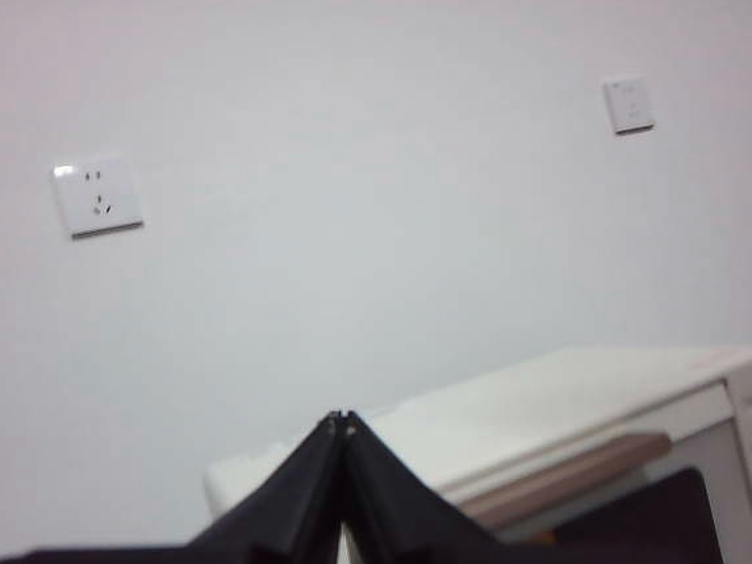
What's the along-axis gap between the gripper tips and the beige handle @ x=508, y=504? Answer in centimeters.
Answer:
12.3
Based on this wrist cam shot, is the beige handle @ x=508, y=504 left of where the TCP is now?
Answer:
no
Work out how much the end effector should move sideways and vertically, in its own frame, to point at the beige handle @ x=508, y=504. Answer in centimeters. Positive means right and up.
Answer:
7.6, -11.0
